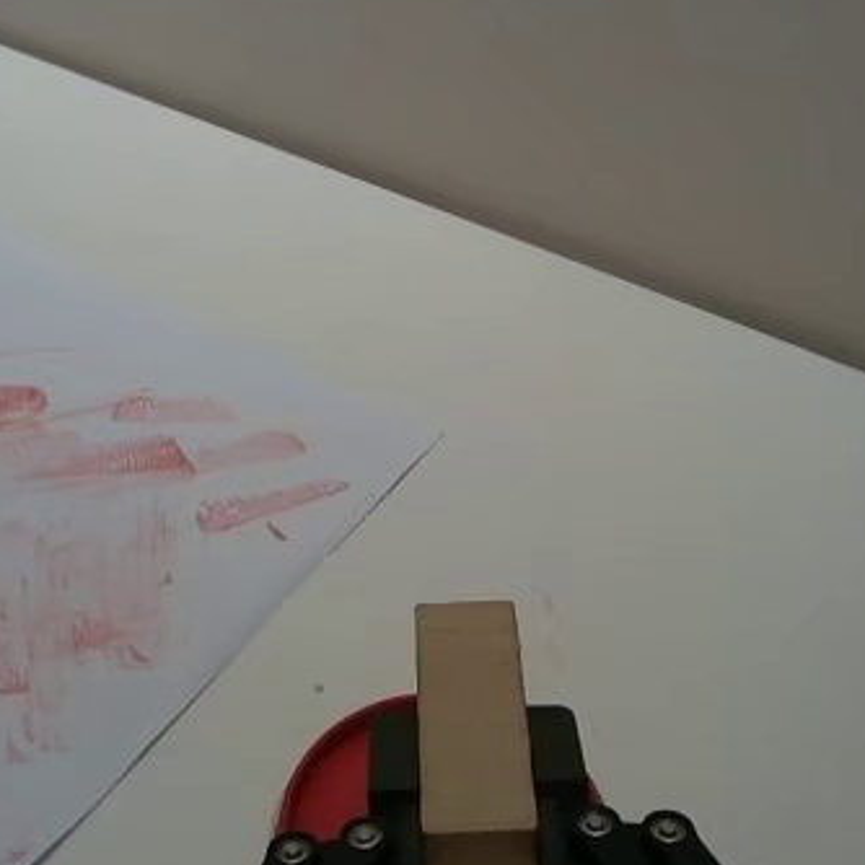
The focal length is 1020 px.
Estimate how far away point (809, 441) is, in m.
0.318
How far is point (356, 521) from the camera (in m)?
0.264
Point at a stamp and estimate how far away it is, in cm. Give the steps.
Position in the image: (472, 747)
Edges: (419, 764), (533, 760)
Size in the image = √((533 - 419)² + (764 - 760)²) = 114 px
True size ≈ 1.7 cm
Depth = focal length × true size / size in the image = 1020 × 1.7 / 114 = 15.2 cm
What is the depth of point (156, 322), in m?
0.317
